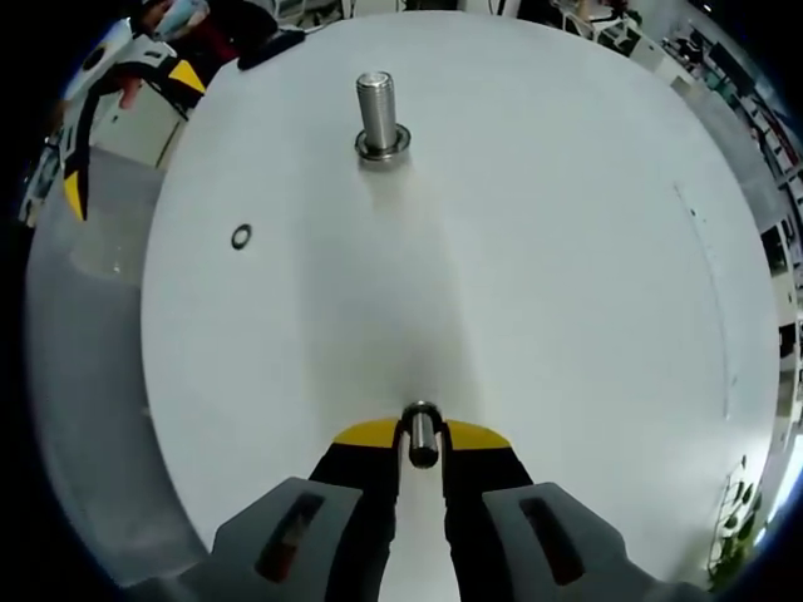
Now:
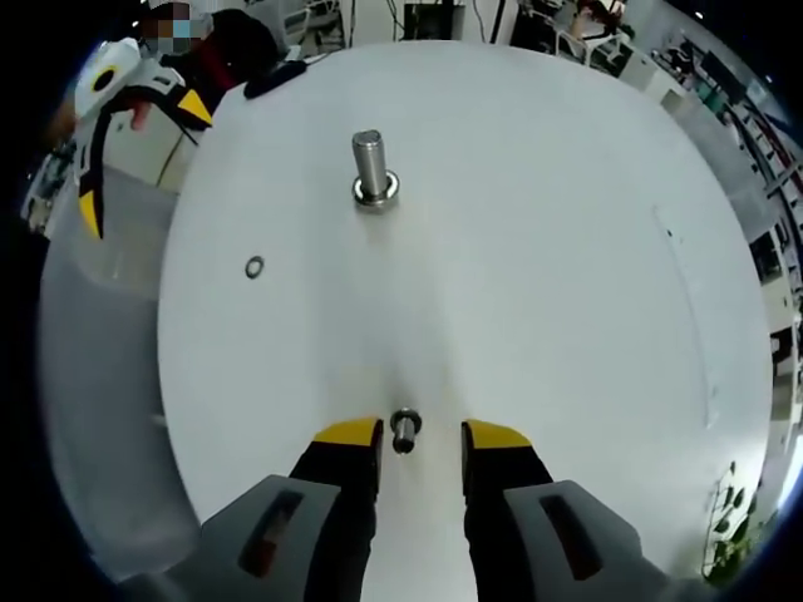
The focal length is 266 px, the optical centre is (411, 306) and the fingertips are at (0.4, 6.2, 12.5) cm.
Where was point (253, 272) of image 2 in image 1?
[240, 242]
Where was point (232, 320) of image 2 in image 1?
[218, 299]
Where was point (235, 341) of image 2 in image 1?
[221, 323]
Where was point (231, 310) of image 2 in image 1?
[217, 287]
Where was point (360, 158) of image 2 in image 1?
[366, 104]
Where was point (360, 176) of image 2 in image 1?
[365, 128]
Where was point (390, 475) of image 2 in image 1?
[408, 476]
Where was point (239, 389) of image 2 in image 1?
[225, 379]
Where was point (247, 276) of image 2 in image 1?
[234, 247]
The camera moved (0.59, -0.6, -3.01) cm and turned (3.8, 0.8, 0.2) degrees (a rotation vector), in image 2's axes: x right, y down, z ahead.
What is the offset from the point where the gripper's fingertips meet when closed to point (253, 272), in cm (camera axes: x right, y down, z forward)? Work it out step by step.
Same point in image 1: (240, 242)
Lens distortion: too large to triangulate
Estimated depth ≈ 18.8 cm
Right of the camera ≈ -12.8 cm
Down from the camera ≈ -2.8 cm
From the fingertips = (right, down, depth) − fingertips = (-12.8, -2.8, 18.8) − (0.4, 6.2, 12.5) = (-13.2, -9.0, 6.3) cm
Between the fingers? no
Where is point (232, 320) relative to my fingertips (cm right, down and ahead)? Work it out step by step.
Same point in image 1: (218, 299)
Lens distortion: too large to triangulate
Estimated depth ≈ 17.8 cm
Right of the camera ≈ -14.2 cm
Down from the camera ≈ 1.1 cm
From the fingertips = (right, down, depth) − fingertips = (-14.2, 1.1, 17.8) − (0.4, 6.2, 12.5) = (-14.6, -5.1, 5.3) cm
Between the fingers? no
